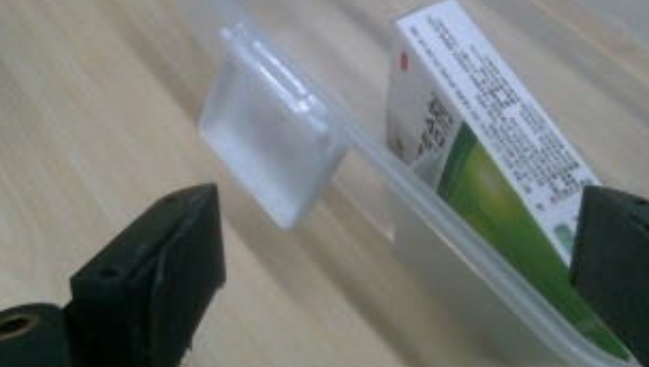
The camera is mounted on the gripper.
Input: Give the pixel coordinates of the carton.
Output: (483, 163)
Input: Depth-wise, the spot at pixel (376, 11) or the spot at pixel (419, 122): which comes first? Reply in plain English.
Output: Closer: the spot at pixel (419, 122)
